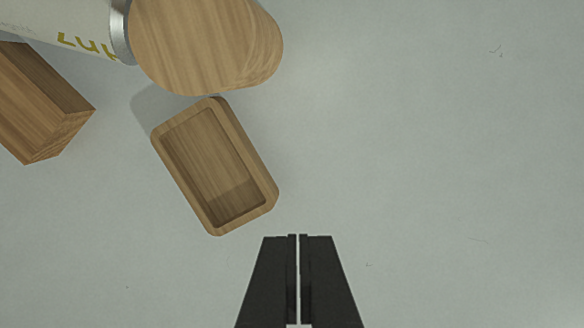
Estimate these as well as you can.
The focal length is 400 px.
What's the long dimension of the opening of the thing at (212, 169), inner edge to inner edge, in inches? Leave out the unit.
2.5

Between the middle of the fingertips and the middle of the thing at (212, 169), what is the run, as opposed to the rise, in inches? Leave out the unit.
2.5

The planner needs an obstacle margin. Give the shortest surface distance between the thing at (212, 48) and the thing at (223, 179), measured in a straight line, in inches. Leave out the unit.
0.3

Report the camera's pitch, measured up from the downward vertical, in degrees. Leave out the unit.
15

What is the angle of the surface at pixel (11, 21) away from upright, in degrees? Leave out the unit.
43

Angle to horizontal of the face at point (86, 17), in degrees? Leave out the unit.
17

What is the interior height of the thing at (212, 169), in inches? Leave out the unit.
0.4

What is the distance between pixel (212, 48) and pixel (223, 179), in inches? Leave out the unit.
4.3

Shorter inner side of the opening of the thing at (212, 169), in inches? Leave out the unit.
1.5

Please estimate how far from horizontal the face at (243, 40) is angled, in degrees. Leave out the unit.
0

